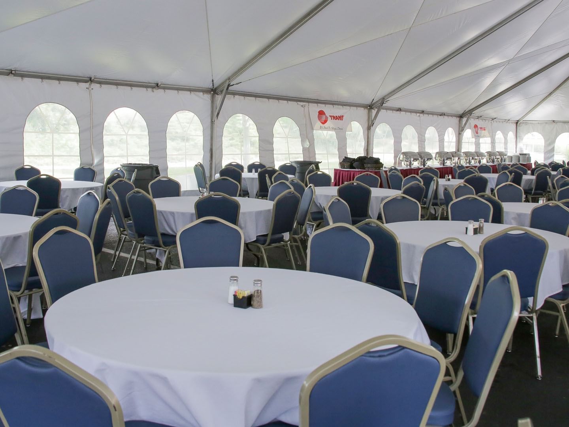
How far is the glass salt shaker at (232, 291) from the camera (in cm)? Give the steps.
Edges: (234, 275), (232, 305)
Actual size: about 13.6 cm
Size in the image = sqrt((234 - 232)^2 + (305 - 275)^2) = 30 px
Focal length: about 470 px
Depth = focal length * actual size / size in the image = 470 * 13.6 / 30 = 213.1 cm
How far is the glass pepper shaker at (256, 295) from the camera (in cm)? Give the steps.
Edges: (257, 279), (257, 308)
Actual size: about 13.3 cm
Size in the image = 308 - 279 = 29 px
Depth = focal length * actual size / size in the image = 470 * 13.3 / 29 = 215.6 cm
